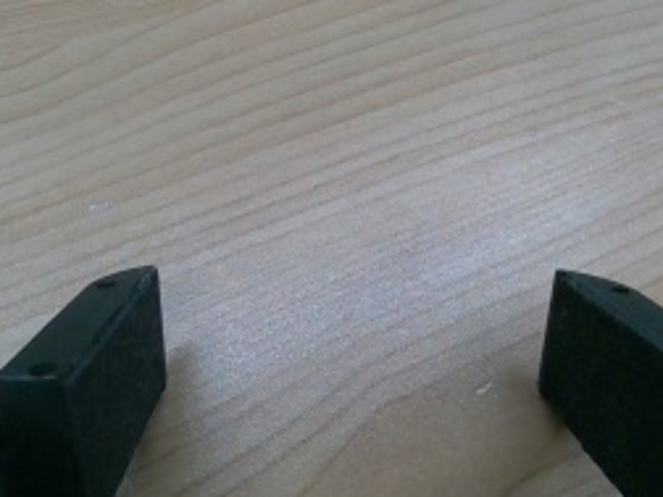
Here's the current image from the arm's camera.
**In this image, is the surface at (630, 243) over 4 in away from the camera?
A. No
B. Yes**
B

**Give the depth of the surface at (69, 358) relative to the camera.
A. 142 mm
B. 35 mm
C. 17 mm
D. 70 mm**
D

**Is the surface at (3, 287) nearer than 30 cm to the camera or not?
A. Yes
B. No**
A

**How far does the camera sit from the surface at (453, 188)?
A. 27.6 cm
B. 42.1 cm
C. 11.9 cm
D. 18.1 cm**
D

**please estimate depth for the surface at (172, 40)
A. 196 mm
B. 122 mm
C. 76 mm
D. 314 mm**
A

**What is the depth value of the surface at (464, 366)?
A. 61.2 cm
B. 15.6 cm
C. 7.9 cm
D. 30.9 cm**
B

